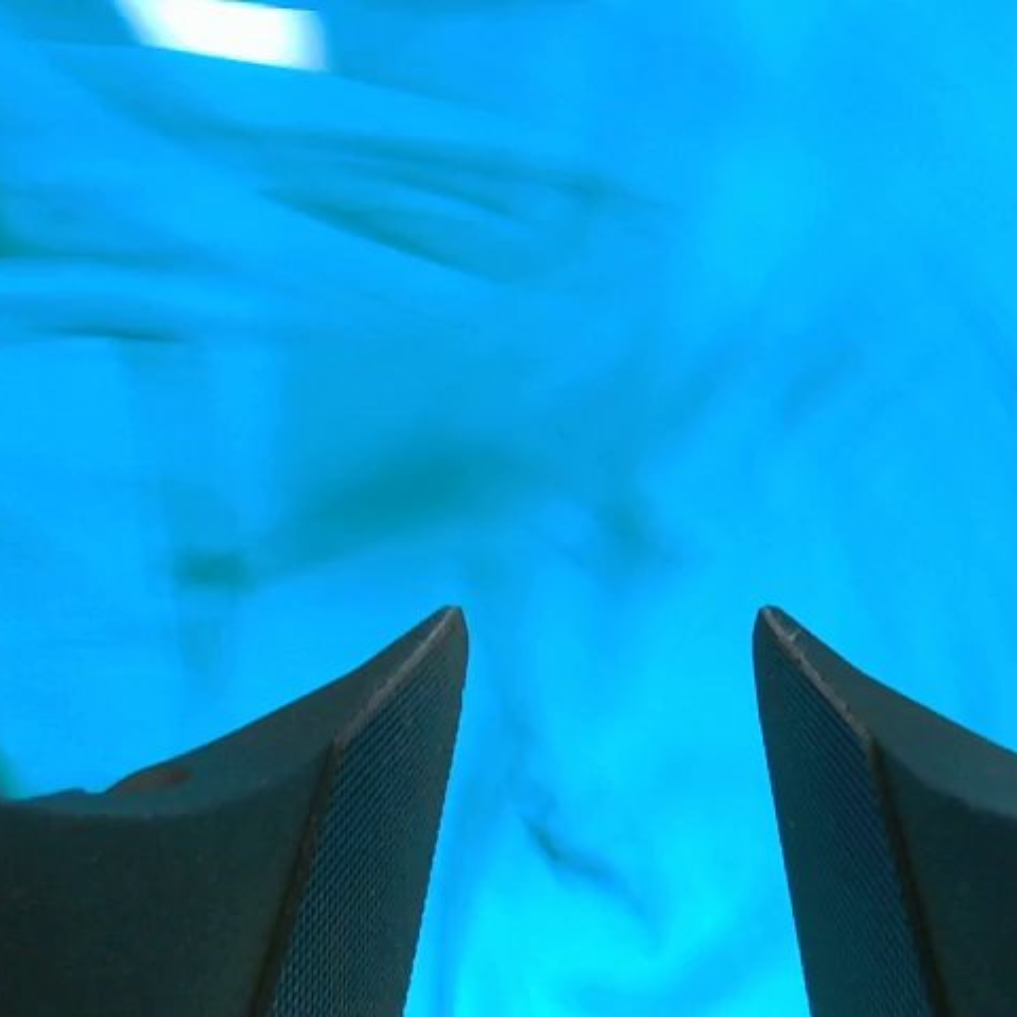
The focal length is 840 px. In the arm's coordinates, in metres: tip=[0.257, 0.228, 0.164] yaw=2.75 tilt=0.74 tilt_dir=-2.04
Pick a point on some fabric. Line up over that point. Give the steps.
Fabric: pixel (611, 327)
Going straight down, the gripper lands at: (581, 517)
Error right in the picture ≈ 0.010 m
Error up in the picture ≈ 0.066 m
Picture right, in the arm's axes = (cos(yaw), sin(yaw)) = (cos(2.75), sin(2.75)) = (-0.924, 0.382)
Picture up, in the arm's axes = (-sin(yaw), cos(yaw)) = (-0.382, -0.924)
Move = error right × picture right + error up × picture up = 0.010 × (-0.924, 0.382) + 0.066 × (-0.382, -0.924) = (-0.034, -0.057) m
Target = tip + move = (0.257, 0.228) + (-0.034, -0.057) = (0.223, 0.171) m
Distance to move = √((-0.034)² + (-0.057)²) = 0.066 m
Lined up before moving (within 0.02 m)? 0.066 ≥ 0.02, so no
